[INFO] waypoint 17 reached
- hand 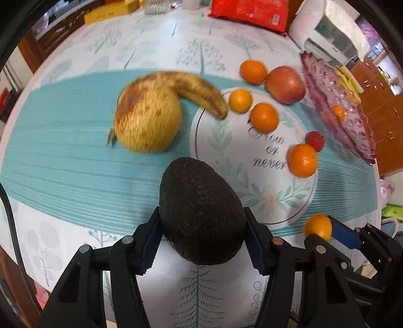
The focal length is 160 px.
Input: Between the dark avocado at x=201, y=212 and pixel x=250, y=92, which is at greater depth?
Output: pixel x=250, y=92
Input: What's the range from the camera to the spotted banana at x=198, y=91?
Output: ~16.2 centimeters
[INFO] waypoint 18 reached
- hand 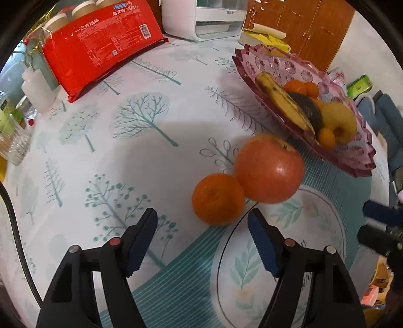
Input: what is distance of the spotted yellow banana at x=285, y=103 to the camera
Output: ~13.2 centimeters
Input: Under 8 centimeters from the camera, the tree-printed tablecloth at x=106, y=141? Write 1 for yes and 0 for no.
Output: 0
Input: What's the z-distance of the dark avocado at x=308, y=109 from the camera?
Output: ~15.3 centimeters
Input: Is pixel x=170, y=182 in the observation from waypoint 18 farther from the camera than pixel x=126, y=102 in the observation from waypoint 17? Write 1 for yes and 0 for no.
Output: 1
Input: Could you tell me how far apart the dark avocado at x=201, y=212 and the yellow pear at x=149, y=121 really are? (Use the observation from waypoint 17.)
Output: ~8.0 centimeters
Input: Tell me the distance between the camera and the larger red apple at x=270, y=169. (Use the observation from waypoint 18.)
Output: ~11.3 centimeters
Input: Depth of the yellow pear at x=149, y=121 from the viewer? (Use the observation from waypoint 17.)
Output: ~11.3 centimeters
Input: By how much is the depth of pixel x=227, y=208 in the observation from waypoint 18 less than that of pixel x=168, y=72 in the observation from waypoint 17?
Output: 3.9 centimeters
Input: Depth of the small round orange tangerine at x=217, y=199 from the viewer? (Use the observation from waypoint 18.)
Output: ~11.7 centimeters
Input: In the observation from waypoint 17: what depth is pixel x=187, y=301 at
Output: ~12.4 centimeters
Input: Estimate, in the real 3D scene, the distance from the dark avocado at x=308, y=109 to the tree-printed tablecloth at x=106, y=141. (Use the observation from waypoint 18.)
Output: ~26.8 centimeters
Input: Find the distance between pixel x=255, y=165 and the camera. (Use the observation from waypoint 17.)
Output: ~17.7 centimeters
